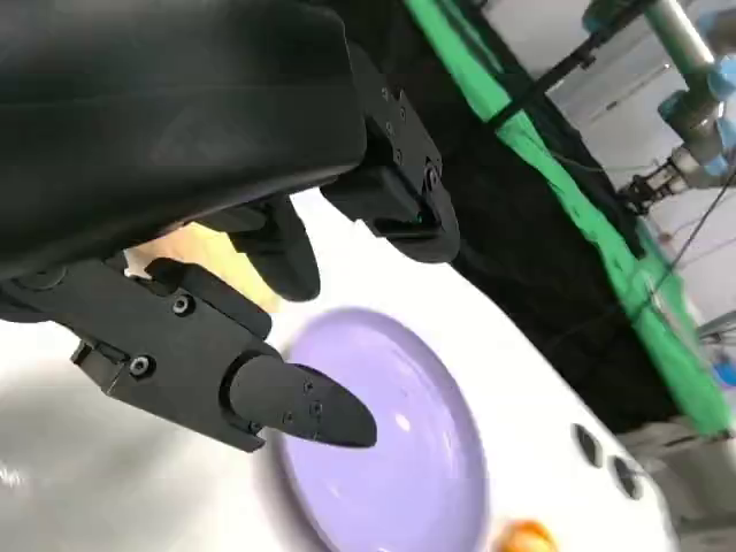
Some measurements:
Prompt: Find the depth of the plate at column 391, row 472. Roughly is fine. Spell it out.
Response: thirty-two centimetres

Prompt: How far away from the viewer does the point at column 689, row 511 sit? Roughly is fine. Spell it out.
Response: one hundred fourteen centimetres

Prompt: What's the depth to the point at column 450, row 472? Roughly is fine. Spell it out.
Response: thirty-six centimetres

Prompt: Estimate how far the point at column 450, row 472 lies from the point at column 542, row 485 in the physical scene. Roughly is fine. Spell it out.
Response: fifteen centimetres

Prompt: The point at column 505, row 22 and the point at column 158, row 497: which is further from the camera?
Response: the point at column 505, row 22

Prompt: Now find how far the point at column 505, row 22 is from the point at column 0, row 368. Roughly is fine. Spell it out.
Response: one hundred ninety-nine centimetres

